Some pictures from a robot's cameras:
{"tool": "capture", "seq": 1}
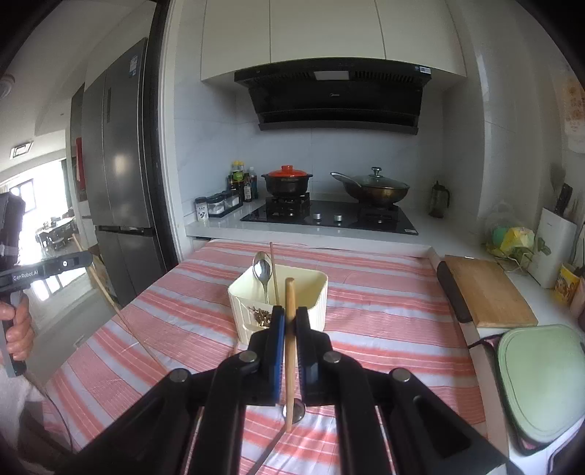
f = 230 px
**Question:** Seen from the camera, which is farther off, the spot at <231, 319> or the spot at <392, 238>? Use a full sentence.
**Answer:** Of the two, the spot at <231, 319> and the spot at <392, 238>, the farther is the spot at <392, 238>.

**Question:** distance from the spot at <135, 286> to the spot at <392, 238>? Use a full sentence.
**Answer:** The distance of the spot at <135, 286> from the spot at <392, 238> is about 148.7 centimeters.

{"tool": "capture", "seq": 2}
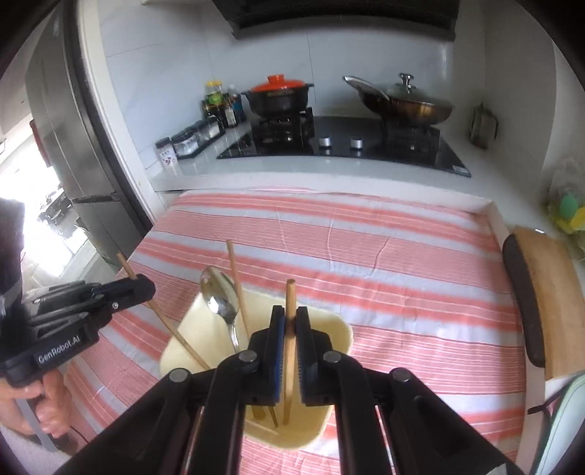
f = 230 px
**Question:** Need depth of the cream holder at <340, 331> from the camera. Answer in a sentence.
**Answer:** The camera's distance to the cream holder at <340, 331> comes out to 18.0 centimeters.

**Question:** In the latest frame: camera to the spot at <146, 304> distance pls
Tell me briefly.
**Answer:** The spot at <146, 304> is at a depth of 36.2 centimeters.

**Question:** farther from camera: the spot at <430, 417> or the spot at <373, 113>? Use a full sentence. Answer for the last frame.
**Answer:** Ranking the spot at <430, 417> and the spot at <373, 113> by depth, the farther comes out as the spot at <373, 113>.

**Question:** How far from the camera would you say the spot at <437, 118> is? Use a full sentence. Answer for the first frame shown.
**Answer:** The spot at <437, 118> has a depth from the camera of 88.0 centimeters.

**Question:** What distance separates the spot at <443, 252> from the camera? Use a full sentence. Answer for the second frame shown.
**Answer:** From the lens, the spot at <443, 252> is about 35.1 centimeters away.

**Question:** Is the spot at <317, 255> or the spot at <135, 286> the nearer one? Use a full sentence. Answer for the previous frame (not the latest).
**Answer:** Between the spot at <317, 255> and the spot at <135, 286>, the lens is nearest to the spot at <317, 255>.

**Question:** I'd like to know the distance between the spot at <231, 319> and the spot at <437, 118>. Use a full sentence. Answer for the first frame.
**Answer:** The actual distance between the spot at <231, 319> and the spot at <437, 118> is close to 137.6 centimeters.

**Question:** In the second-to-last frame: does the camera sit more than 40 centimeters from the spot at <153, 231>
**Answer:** yes

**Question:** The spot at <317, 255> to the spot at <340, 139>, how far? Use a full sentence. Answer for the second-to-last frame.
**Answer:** The real-world distance between the spot at <317, 255> and the spot at <340, 139> is approximately 76.3 centimeters.

